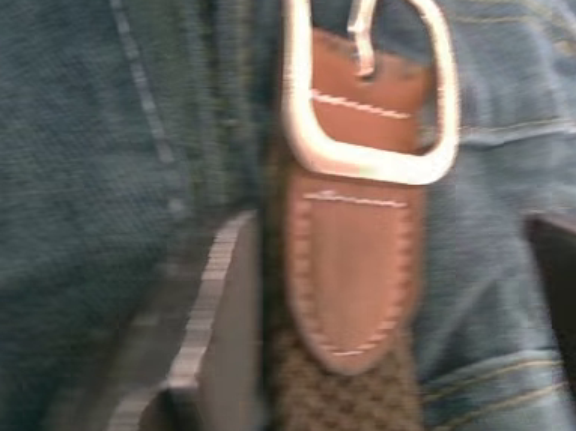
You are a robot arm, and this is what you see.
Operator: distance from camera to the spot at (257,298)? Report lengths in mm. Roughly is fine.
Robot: 98 millimetres, roughly.
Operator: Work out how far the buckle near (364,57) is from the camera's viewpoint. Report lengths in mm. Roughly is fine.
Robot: Depth: 107 millimetres.
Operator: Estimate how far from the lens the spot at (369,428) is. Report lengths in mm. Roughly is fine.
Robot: Looks like 98 millimetres.
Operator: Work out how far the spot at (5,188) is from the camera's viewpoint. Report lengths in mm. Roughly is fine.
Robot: The depth is 83 millimetres.
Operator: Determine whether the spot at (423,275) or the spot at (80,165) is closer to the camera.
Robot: I'd say the spot at (80,165).
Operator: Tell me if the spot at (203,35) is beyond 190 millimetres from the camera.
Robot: Nope.
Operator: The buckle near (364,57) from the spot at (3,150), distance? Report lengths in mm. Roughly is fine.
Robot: About 61 millimetres apart.
